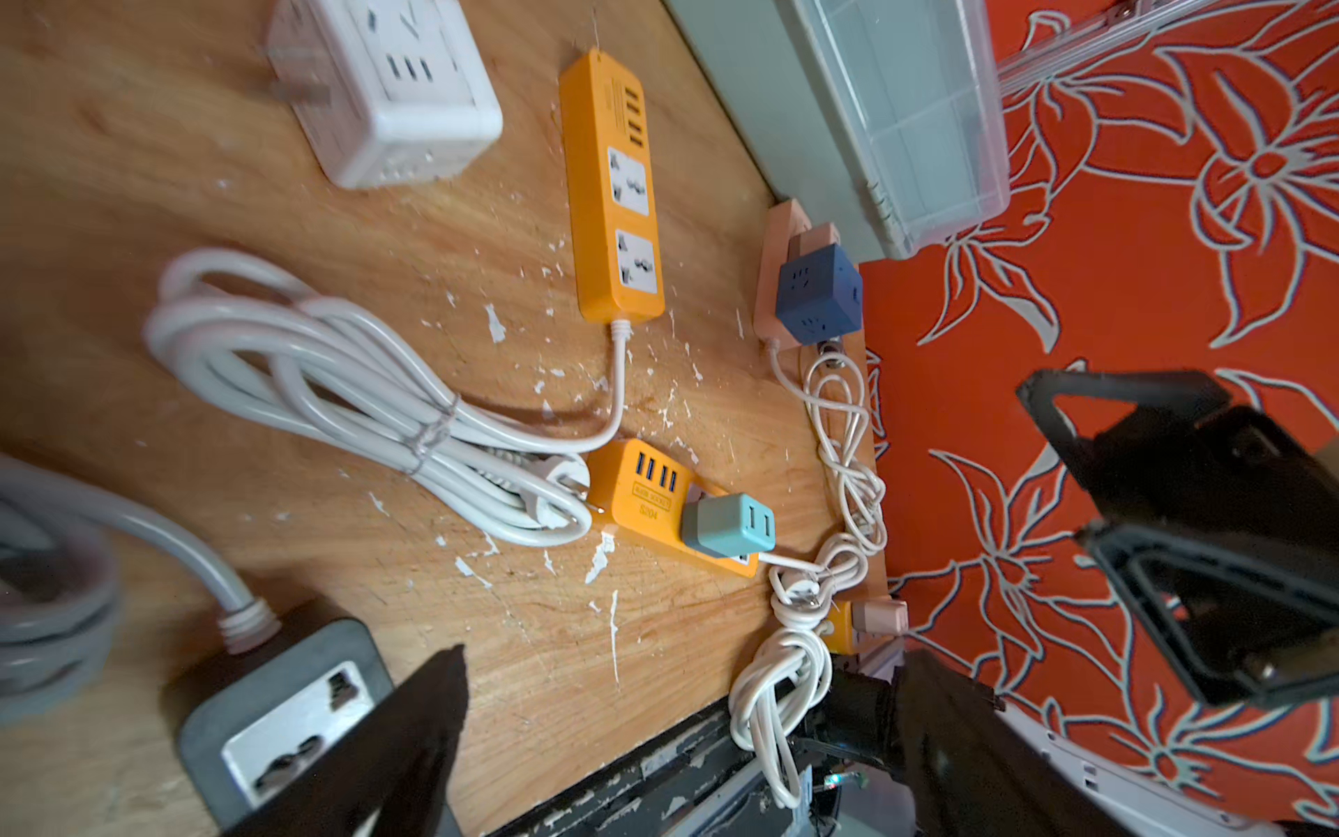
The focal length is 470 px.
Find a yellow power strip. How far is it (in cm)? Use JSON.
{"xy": [616, 236], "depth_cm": 28.6}
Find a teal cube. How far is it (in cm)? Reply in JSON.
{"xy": [736, 524], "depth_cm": 27.0}
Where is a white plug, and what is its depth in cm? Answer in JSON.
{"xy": [406, 117], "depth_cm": 17.1}
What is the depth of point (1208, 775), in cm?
51.1
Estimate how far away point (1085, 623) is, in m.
0.583
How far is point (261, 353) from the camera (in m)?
0.150
